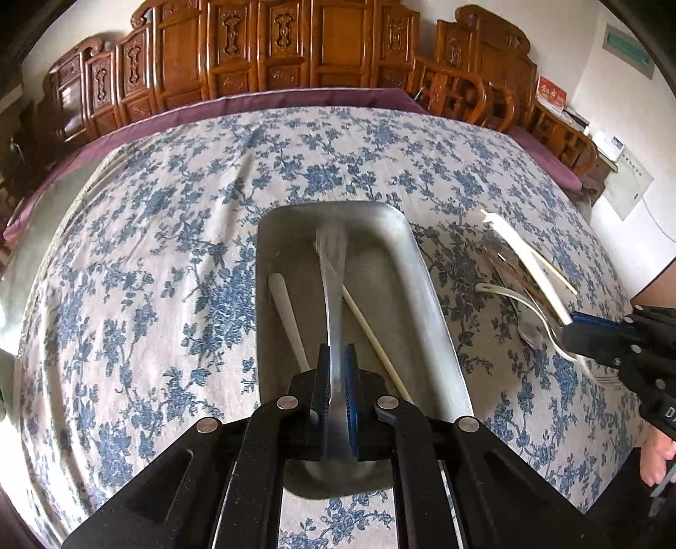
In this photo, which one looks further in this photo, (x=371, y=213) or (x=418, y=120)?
(x=418, y=120)

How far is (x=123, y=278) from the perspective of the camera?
0.217 m

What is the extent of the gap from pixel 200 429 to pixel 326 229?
0.651ft

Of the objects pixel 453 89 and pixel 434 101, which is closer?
pixel 453 89

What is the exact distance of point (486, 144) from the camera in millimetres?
465

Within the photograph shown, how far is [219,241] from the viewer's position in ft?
0.818

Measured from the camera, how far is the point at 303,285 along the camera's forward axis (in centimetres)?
22.5

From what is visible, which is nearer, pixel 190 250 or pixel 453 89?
pixel 190 250

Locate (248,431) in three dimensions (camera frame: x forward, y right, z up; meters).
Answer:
(0.065, -0.026, -0.042)

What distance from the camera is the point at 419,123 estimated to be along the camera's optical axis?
46.7 cm

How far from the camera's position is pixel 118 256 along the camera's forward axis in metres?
0.230

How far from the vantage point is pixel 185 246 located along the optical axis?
0.245 metres

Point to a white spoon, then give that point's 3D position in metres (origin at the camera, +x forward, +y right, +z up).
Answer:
(287, 313), at (0.203, -0.039, -0.020)

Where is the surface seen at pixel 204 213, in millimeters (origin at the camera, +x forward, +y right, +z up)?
(272, -158, 89)

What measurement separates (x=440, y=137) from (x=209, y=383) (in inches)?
21.74

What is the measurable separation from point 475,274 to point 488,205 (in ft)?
0.488

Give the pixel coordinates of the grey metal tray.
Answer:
(427,296)

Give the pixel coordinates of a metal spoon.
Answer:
(332, 270)

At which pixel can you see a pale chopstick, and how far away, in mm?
[372,338], 204 mm

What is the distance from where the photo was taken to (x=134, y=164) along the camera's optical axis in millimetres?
336

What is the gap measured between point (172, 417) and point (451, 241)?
330 mm
